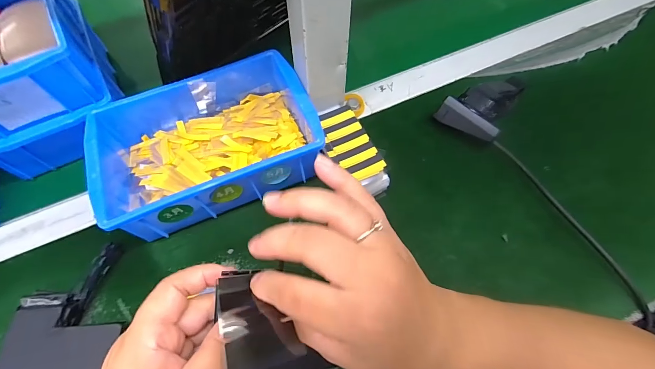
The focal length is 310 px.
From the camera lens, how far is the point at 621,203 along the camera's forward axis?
1.109 ft

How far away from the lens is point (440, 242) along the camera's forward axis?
300 mm

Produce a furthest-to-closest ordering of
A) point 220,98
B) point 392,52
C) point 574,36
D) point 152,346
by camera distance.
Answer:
point 392,52 → point 574,36 → point 220,98 → point 152,346

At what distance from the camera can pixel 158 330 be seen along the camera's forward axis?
165mm

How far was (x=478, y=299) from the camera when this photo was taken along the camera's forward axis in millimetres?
208

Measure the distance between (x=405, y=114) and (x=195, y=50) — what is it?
0.900ft

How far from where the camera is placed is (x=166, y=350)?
0.16 meters

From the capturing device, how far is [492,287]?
28.4cm

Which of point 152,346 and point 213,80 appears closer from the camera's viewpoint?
point 152,346

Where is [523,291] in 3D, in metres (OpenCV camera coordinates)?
(0.178, 0.097, 0.285)

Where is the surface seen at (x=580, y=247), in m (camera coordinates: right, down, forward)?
(0.232, 0.058, 0.288)

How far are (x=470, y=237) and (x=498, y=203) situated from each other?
4.5 cm

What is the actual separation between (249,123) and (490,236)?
267 millimetres

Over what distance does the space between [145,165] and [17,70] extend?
0.12 m

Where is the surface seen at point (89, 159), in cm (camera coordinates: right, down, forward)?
(-20.8, -2.1, 27.5)

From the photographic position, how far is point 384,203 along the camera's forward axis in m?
0.32

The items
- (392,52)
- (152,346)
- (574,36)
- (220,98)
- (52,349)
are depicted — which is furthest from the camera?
(392,52)

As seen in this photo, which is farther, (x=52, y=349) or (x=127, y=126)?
(x=127, y=126)

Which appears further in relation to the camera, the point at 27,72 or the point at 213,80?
the point at 213,80

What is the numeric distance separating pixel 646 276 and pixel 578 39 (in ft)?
1.01

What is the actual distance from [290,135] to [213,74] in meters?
0.10

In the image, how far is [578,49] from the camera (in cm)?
41.5

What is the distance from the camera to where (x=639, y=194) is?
32.4cm
